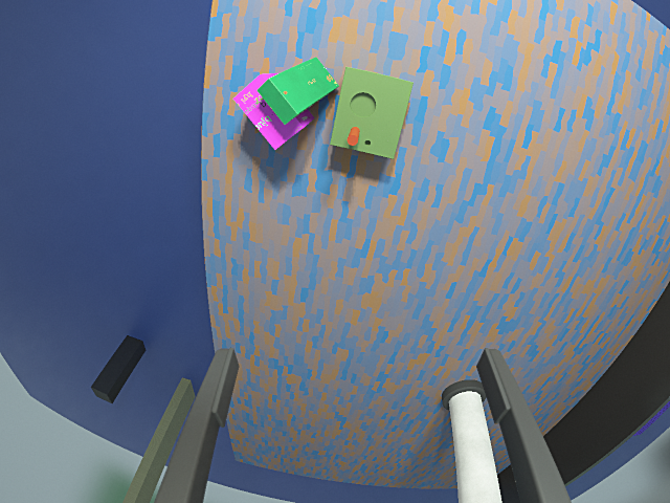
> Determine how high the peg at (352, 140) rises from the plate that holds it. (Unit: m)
0.047 metres
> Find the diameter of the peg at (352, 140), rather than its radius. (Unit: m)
0.010 metres
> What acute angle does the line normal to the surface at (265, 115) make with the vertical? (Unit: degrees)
0°
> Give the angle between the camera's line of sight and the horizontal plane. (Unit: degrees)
59°
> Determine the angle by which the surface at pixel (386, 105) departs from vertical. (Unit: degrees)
90°
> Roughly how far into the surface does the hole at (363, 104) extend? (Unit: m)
0.005 metres
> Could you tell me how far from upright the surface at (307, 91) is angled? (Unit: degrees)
23°
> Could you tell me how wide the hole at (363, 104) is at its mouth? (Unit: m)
0.026 metres
